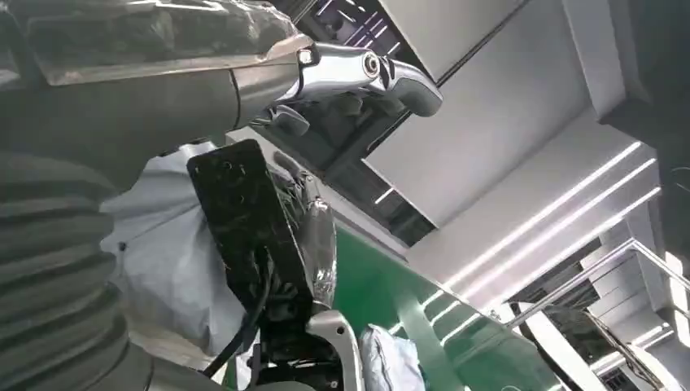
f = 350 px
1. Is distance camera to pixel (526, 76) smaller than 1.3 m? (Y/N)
N
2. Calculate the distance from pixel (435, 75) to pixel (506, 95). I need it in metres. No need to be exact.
0.7 m
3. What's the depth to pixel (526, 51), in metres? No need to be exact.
2.7 m
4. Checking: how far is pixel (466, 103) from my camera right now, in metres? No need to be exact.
2.9 m
